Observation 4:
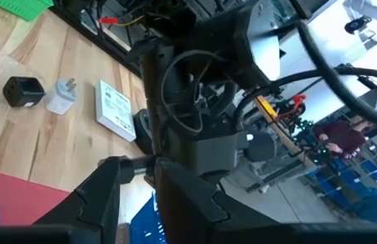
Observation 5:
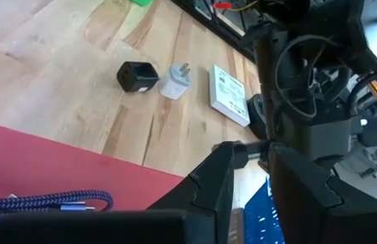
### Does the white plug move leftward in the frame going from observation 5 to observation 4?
yes

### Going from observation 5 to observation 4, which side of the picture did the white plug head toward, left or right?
left

